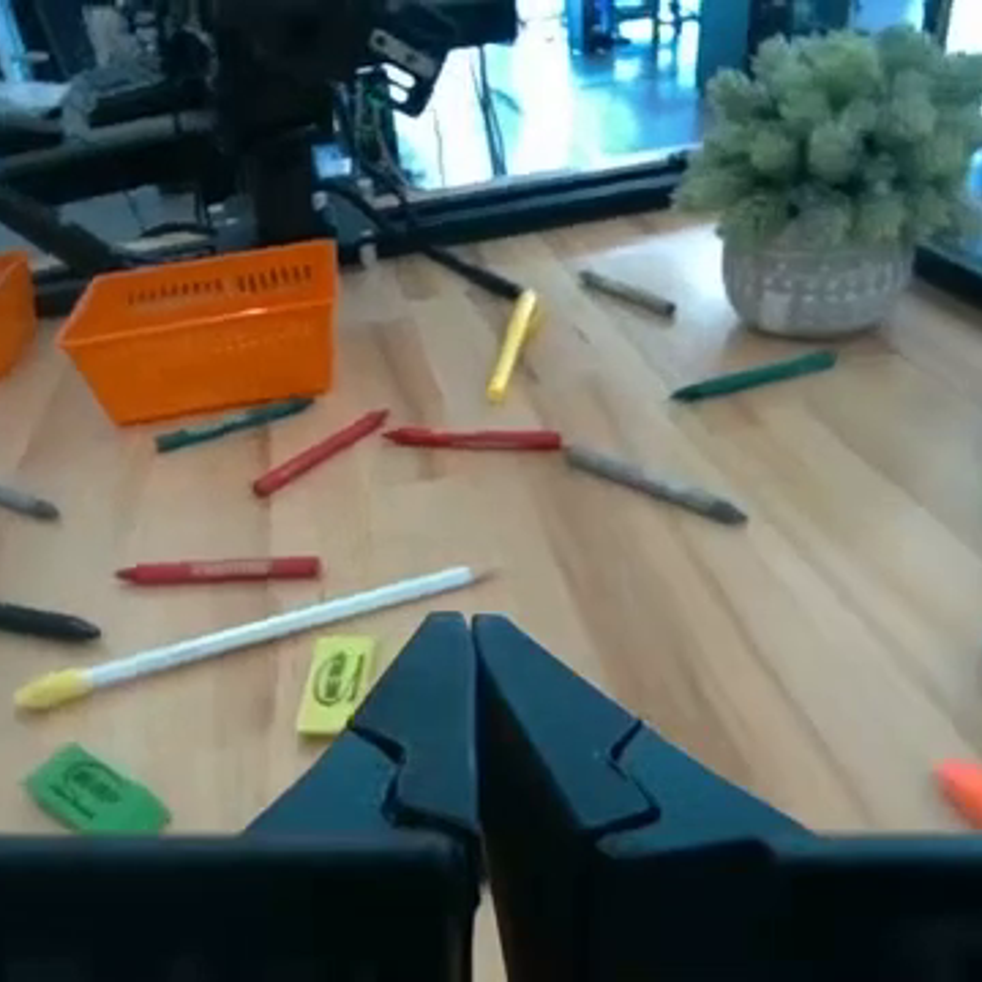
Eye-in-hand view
I need the offset from my fingertips to the white pencil seen at (61,686) along my own left/right, up/down and forward/back axes.
[A] left by 13cm; down by 12cm; forward by 17cm
[B] left by 13cm; up by 12cm; forward by 17cm
[C] right by 13cm; down by 12cm; forward by 17cm
[D] right by 13cm; up by 12cm; forward by 17cm

[A] left by 13cm; down by 12cm; forward by 17cm

Find the left/right offset of the red crayon seen at (334,445) relative to the tips of the gripper.
[A] right by 4cm
[B] left by 4cm

[B] left by 4cm

How far forward until the jaws are level with the grey stick seen at (686,495)?
[A] 24cm
[B] 42cm

[A] 24cm

What lateral offset do the fingertips have to make up to be aligned with the grey stick seen at (686,495)?
[A] left by 11cm
[B] right by 11cm

[B] right by 11cm

